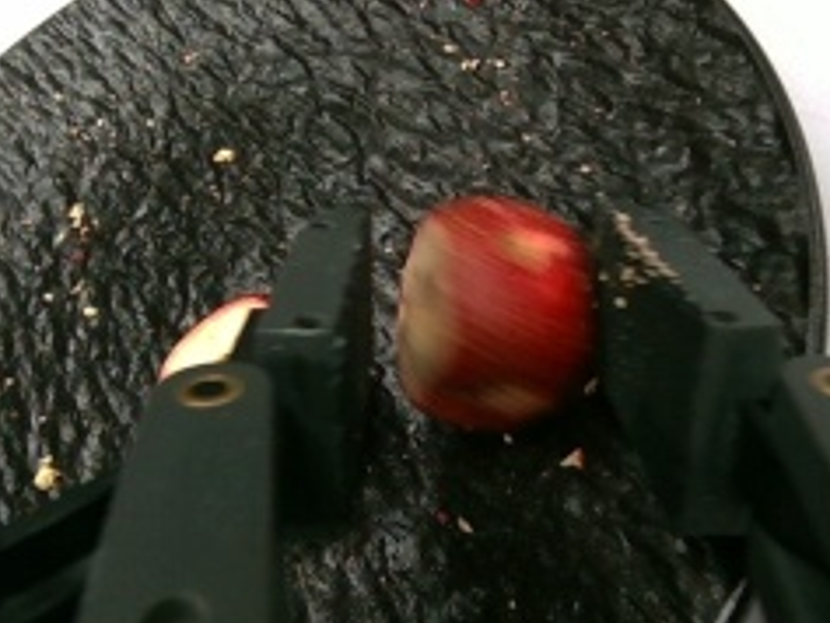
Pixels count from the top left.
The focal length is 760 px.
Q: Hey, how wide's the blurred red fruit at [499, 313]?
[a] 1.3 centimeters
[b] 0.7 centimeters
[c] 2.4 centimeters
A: [c] 2.4 centimeters
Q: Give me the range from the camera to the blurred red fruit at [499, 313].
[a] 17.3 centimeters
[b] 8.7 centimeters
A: [b] 8.7 centimeters
